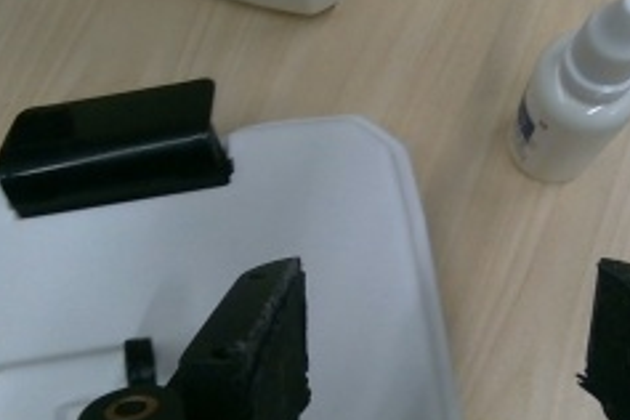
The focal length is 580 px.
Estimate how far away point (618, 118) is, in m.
0.151
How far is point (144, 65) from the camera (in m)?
0.214
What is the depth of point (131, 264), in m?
0.174
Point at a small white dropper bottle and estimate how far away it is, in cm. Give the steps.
Position in the image: (578, 97)
Edge pixels: (552, 45), (627, 121)
Size in the image = sqrt((627 - 552)^2 + (121 - 45)^2) = 107 px
Actual size: about 2.8 cm
Distance from the camera = focal length * actual size / size in the image = 580 * 2.8 / 107 = 15.2 cm
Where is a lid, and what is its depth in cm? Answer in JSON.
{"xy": [6, 291], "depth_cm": 17.4}
